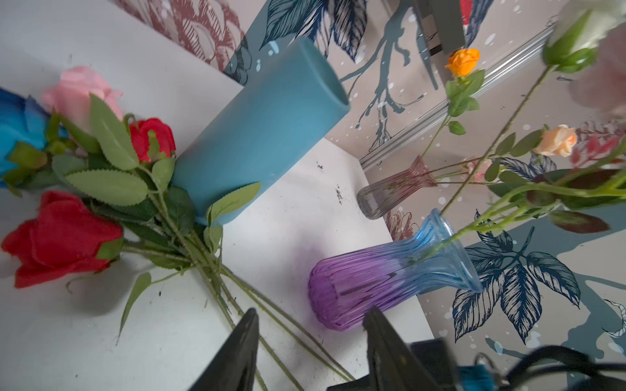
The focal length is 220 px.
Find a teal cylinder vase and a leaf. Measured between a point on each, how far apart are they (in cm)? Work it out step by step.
Teal cylinder vase: at (292, 103), depth ≈ 17.7 cm
Leaf: at (114, 188), depth ≈ 18.3 cm
Offset in the image plane ≈ 16.2 cm
Depth offset = 18.3 - 17.7 = 0.6 cm
Distance = sqrt(offset in the image plane^2 + depth offset^2) = sqrt(16.2^2 + 0.6^2) = 16.2 cm
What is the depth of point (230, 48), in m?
0.454
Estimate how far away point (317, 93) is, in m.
0.171
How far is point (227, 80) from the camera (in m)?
0.470
